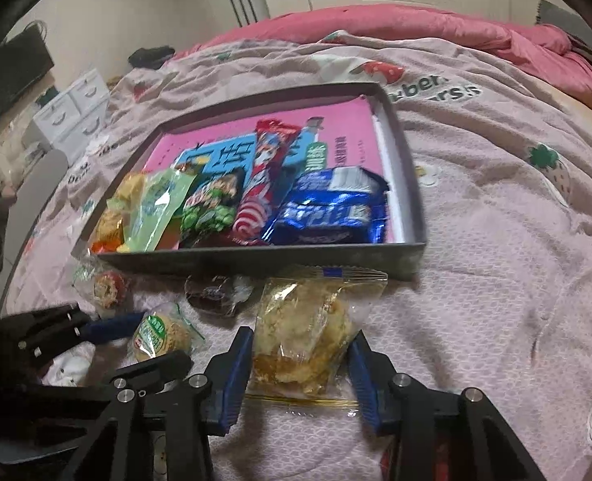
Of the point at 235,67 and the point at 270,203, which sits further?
the point at 235,67

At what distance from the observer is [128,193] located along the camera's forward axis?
176 millimetres

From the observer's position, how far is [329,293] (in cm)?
10.2

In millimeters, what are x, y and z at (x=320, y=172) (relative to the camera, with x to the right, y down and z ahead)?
(16, -45, 159)

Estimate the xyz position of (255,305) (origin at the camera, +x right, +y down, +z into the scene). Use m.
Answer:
(-0.024, 0.038, 0.143)

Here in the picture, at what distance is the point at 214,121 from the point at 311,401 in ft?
1.08

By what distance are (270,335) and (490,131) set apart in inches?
10.16

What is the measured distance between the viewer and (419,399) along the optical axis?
5.8 cm

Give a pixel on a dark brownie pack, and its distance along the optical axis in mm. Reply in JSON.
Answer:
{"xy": [214, 294], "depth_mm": 132}

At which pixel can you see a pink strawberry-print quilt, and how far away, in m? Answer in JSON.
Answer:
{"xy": [508, 268], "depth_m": 0.104}

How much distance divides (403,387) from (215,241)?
12.8cm

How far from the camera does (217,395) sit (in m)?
0.07

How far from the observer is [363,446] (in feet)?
0.27

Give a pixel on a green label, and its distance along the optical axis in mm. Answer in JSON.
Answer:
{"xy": [161, 335], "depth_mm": 123}

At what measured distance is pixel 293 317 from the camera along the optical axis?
0.325ft

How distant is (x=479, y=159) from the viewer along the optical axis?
164 millimetres

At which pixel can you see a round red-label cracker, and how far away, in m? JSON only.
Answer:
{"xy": [107, 288], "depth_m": 0.148}

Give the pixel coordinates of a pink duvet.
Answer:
[426,26]

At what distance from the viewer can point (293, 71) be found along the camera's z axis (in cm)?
34.2

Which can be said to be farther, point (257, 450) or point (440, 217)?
point (440, 217)

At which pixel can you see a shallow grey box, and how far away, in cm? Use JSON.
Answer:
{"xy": [262, 257], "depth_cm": 13.1}

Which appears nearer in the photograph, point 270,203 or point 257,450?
point 257,450

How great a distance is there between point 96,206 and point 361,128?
0.29 meters
